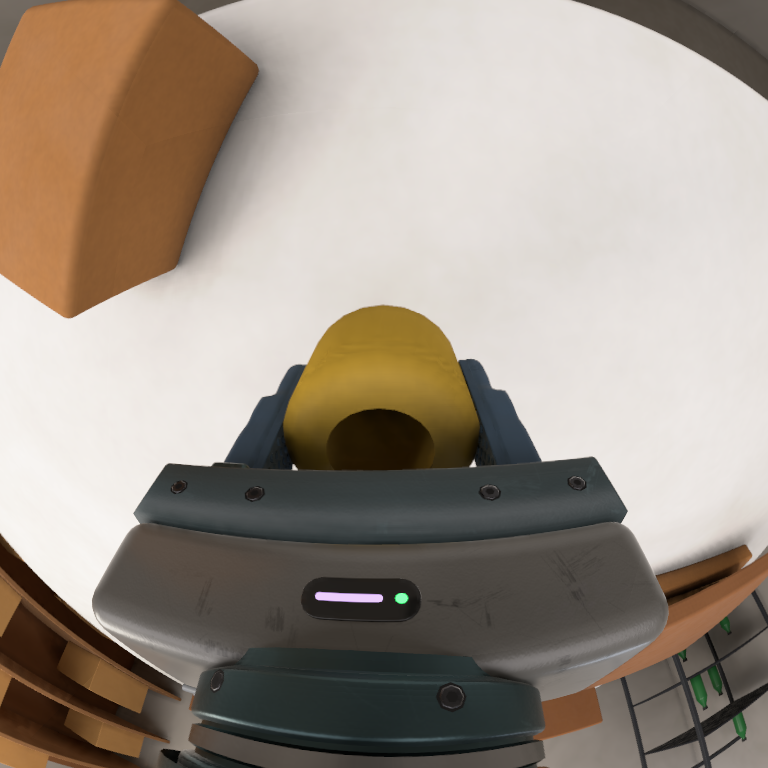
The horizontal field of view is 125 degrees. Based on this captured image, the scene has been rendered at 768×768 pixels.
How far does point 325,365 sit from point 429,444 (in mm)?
48

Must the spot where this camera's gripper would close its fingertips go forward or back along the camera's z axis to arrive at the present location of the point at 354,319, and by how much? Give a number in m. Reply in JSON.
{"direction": "back", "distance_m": 0.029}

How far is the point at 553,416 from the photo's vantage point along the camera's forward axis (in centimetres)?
31.3

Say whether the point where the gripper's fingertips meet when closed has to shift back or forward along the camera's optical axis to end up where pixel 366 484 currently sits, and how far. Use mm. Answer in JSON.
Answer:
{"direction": "back", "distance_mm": 91}

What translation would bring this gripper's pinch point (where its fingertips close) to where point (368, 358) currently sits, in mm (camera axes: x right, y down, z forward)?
(-5, -6, -62)

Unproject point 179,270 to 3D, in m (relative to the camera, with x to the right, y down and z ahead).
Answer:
(-0.172, -0.096, 0.252)

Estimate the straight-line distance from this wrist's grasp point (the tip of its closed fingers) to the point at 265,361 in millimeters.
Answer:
165

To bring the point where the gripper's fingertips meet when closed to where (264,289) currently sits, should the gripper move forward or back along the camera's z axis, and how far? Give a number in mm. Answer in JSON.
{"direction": "forward", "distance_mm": 97}

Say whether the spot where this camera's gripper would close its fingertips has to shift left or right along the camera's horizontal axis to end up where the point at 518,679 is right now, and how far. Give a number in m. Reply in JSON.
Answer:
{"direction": "right", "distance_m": 0.020}

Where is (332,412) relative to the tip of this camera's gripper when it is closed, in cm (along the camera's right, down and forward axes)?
(-1.6, 1.0, -5.7)

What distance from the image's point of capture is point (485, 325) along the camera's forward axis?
27.2 centimetres

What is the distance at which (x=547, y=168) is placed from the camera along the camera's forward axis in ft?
0.681

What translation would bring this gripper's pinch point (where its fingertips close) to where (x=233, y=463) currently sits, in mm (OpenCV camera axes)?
(-44, 25, -70)

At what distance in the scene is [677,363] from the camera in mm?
280

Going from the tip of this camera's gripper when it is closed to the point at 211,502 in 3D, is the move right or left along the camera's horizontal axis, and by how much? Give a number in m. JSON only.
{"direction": "left", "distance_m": 0.038}

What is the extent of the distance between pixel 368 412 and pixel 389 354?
0.067 metres

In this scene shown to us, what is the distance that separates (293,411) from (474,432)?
0.060 metres

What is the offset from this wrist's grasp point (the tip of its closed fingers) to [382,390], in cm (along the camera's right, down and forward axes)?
(-0.1, 0.4, -6.1)

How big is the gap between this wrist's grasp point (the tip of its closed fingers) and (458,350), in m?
0.136

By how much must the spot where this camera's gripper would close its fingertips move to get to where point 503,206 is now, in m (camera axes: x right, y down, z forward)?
(0.087, -0.128, 0.061)
